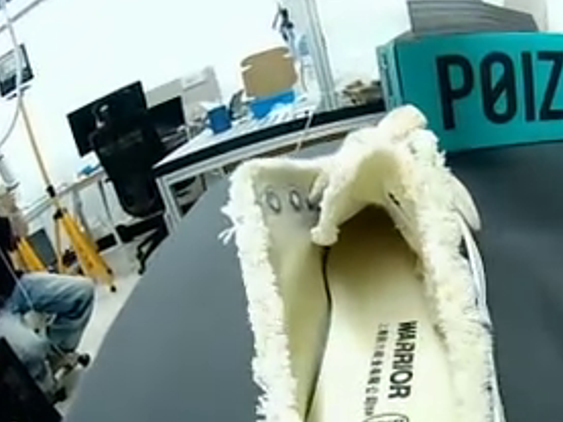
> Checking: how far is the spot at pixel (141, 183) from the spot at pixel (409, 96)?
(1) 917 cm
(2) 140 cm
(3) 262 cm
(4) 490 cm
3
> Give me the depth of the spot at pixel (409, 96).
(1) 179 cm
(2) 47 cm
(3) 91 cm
2
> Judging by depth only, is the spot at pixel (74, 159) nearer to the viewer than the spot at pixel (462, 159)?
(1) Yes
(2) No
2
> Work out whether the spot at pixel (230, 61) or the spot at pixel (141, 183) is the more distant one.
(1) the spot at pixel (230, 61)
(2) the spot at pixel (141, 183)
1
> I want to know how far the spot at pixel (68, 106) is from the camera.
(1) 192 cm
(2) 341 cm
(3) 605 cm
2
